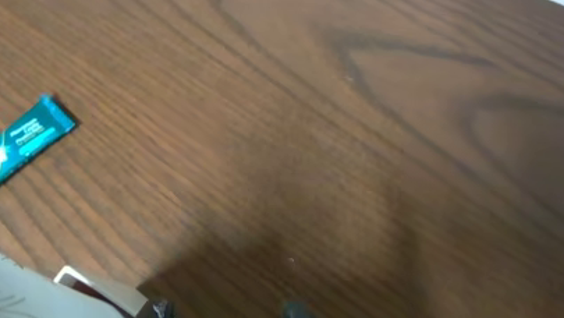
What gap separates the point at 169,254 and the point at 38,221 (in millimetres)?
91

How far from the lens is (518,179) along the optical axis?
0.28 meters

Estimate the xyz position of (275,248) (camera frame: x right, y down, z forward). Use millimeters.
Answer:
(-5, 53, 267)

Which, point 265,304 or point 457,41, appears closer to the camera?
point 265,304

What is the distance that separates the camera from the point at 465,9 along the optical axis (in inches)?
12.93

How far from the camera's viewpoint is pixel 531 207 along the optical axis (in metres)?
0.28

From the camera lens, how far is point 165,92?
0.31 metres

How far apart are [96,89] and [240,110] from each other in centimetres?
10.5

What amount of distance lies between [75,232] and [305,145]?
0.15 metres

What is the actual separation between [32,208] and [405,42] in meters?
0.27

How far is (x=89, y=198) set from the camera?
0.912ft

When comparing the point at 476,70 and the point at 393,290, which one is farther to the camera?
the point at 476,70

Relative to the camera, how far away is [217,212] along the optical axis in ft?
0.90

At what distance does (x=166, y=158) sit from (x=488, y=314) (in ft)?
0.68

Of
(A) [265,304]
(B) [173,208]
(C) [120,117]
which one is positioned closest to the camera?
(A) [265,304]

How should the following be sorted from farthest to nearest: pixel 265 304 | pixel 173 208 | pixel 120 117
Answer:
pixel 120 117 > pixel 173 208 > pixel 265 304

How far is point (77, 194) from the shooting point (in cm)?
27.9

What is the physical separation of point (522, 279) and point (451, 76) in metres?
0.13

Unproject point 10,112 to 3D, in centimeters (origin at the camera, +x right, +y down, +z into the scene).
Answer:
(-19.5, -3.4, 30.2)

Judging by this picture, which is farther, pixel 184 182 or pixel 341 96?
pixel 341 96

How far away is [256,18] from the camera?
0.33 meters

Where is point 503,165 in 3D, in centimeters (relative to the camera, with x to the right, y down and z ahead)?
(13.0, 0.4, 28.7)

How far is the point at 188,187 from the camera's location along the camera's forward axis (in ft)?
0.92
